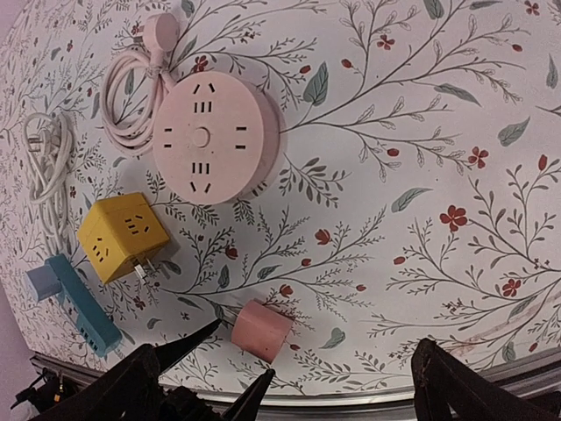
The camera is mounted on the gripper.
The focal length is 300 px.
Judging by the photo, is the round pink socket hub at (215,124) left of the gripper fingertips or right of them? left
For the gripper to distance itself from the yellow plug, does it need to move left or right? right
For moving the round pink socket hub to the yellow plug, state the direction in the image: up or down. down
